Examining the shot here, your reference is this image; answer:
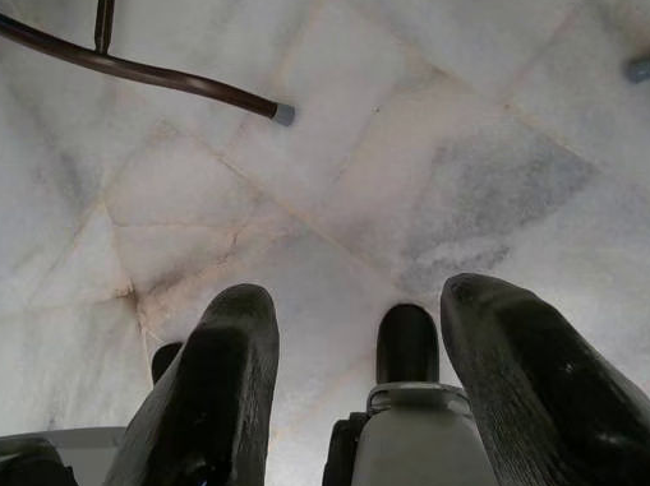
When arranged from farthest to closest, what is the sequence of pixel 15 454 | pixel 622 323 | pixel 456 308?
pixel 622 323 > pixel 15 454 > pixel 456 308

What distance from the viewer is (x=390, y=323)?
0.629 meters

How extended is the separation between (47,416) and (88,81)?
471mm

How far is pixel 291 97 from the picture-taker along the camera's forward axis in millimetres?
676

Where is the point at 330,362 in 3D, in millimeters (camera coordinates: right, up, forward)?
(6, -149, 641)

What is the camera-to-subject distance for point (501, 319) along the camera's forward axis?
0.076 metres

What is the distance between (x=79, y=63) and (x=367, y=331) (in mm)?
455

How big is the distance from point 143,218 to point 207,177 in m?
0.105

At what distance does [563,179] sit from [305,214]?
1.028 ft

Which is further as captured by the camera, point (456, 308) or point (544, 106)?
point (544, 106)

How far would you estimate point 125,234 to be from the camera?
697mm

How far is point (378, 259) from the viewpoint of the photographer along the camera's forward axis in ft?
2.109

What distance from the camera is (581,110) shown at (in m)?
0.625

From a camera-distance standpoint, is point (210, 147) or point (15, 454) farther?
point (210, 147)

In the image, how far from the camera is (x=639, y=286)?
603 millimetres

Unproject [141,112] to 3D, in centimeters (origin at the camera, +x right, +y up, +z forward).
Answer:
(-25.4, 18.0, 70.8)

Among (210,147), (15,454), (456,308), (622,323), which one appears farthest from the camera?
(210,147)

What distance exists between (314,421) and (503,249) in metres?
0.311

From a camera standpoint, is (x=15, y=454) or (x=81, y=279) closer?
(x=15, y=454)

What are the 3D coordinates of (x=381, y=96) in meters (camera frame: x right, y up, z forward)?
(0.072, 0.186, 0.659)

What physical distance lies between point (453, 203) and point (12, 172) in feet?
2.043

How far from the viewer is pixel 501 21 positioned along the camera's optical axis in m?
0.645

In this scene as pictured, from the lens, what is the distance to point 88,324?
2.278 ft
